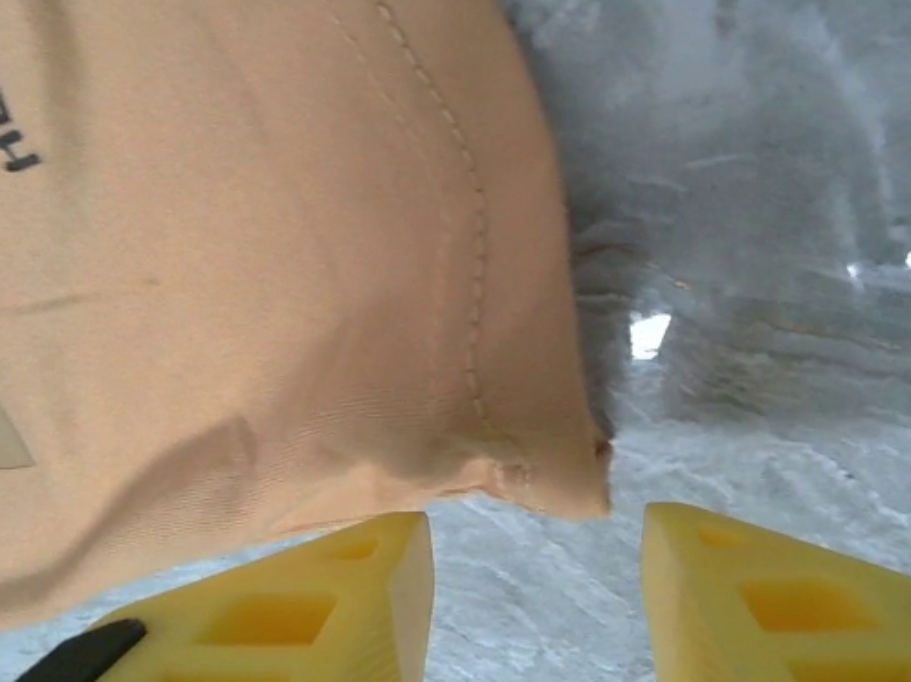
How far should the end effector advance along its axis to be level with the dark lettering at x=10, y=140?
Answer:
3.5 cm.
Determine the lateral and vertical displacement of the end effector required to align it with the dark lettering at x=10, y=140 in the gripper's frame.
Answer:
Left by 7.8 cm / up by 4.4 cm.
